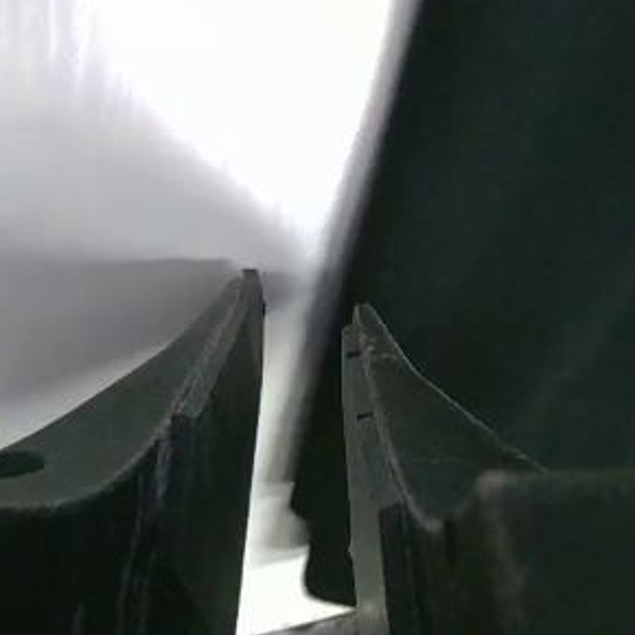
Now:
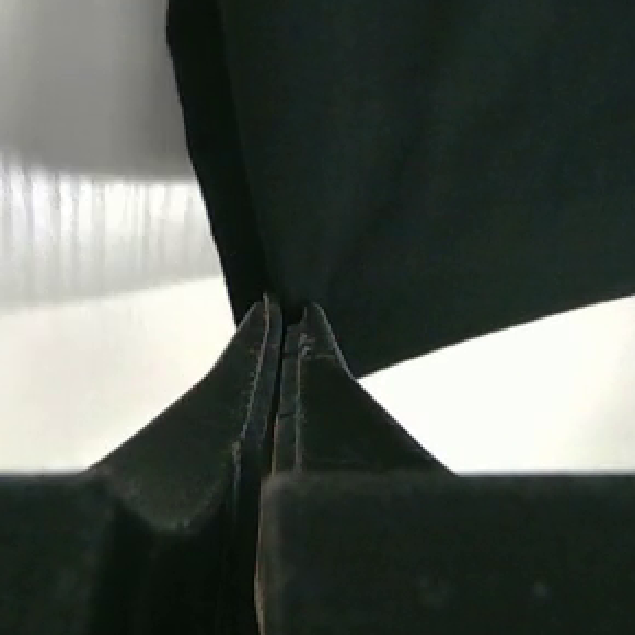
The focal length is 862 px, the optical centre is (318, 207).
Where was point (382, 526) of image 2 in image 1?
on the gripper
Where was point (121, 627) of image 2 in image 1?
on the gripper
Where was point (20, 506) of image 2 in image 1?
on the gripper
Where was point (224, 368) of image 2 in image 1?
on the gripper
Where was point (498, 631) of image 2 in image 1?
on the gripper
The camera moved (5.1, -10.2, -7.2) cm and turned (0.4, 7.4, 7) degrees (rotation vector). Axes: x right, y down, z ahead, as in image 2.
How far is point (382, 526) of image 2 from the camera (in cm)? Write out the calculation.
Same point in image 1: it moves with the camera, so can't triangulate
Estimated depth ≈ 3.3 cm
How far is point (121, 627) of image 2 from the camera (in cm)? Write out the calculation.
Same point in image 1: it moves with the camera, so can't triangulate
Estimated depth ≈ 4.2 cm
